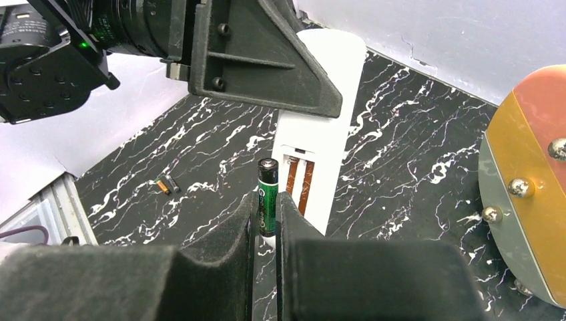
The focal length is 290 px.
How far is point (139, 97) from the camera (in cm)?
68.2
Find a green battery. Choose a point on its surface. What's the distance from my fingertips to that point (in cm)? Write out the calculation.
Where the fingertips would meet: pixel (268, 197), depth ≈ 14.9 cm
Green battery: pixel (267, 165), depth ≈ 13.7 cm
Forward = object depth - fingertip depth = 13.7 - 14.9 = -1.2 cm
Right of the fingertips ≈ 0.1 cm
Down from the fingertips ≈ -1.7 cm
Straight-line distance = √(forward² + right² + down²) = √((-1.2)² + 0.1² + (-1.7)²) = 2.1 cm
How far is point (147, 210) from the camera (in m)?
0.57
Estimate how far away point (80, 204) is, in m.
0.62
